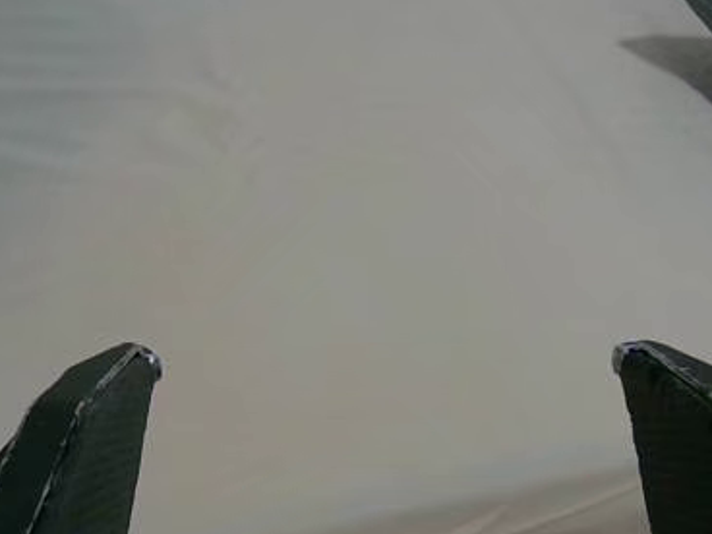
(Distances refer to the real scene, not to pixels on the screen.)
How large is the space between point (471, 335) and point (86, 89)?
1.163 ft

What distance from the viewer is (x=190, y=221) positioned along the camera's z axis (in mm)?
498

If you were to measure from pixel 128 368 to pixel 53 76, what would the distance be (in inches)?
22.60

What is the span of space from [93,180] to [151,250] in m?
0.083

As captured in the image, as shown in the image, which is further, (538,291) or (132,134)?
(132,134)

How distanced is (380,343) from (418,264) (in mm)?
63

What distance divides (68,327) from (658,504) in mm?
401

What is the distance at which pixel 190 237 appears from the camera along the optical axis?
48.8 cm

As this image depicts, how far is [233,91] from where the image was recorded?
0.589 m

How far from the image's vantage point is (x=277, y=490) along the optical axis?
1.254 ft

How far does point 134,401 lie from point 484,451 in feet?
1.059

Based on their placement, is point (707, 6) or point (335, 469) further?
point (707, 6)

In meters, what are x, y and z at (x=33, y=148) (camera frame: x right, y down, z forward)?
(-0.229, -0.084, 0.554)

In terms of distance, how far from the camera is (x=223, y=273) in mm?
467

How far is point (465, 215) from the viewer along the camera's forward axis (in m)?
0.504

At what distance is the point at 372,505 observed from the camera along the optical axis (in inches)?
15.03

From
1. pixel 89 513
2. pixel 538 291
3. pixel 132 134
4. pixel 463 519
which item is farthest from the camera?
pixel 132 134

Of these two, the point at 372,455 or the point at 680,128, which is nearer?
the point at 372,455

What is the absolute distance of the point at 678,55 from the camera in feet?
2.125

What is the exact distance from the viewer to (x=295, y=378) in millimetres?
421

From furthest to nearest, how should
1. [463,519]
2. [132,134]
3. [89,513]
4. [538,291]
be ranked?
[132,134]
[538,291]
[463,519]
[89,513]

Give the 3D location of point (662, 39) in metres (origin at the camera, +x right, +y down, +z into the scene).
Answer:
(0.253, -0.188, 0.663)

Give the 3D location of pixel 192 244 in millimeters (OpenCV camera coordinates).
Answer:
(-101, -14, 483)
